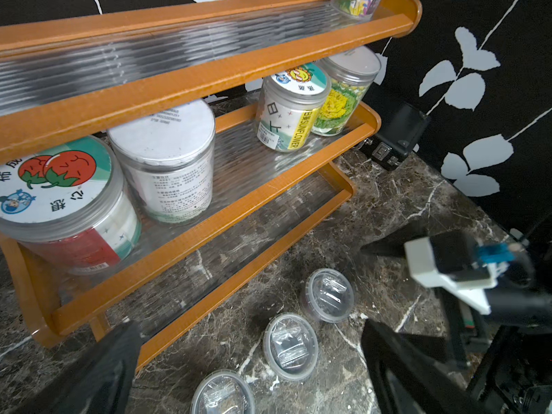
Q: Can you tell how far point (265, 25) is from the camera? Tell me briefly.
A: Relative to the camera, point (265, 25) sits at a depth of 22.0 centimetres.
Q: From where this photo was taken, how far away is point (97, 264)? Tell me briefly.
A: The camera is separated from point (97, 264) by 18.8 centimetres.
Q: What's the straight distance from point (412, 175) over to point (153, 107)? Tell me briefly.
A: Point (412, 175) and point (153, 107) are 64.5 centimetres apart.
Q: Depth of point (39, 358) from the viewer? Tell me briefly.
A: In camera coordinates, point (39, 358) has a depth of 26.7 centimetres.
